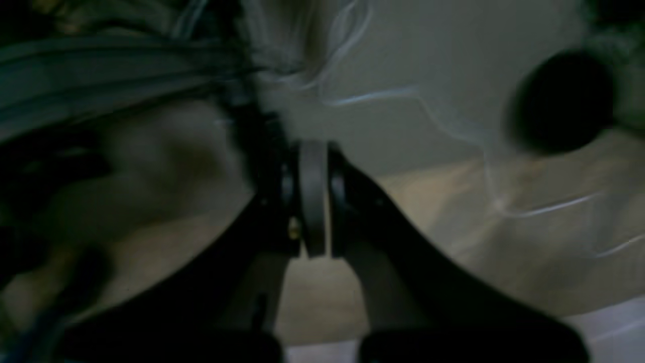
The photo places the spot at (469, 307) at a depth of 5.0 cm.
